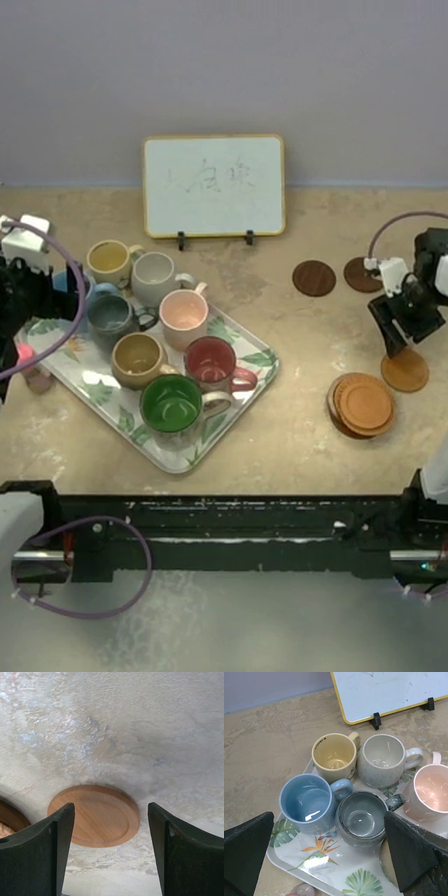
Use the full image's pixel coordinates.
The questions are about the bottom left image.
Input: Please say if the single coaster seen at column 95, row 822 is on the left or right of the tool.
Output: left
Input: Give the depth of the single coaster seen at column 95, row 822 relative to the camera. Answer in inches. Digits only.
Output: 7
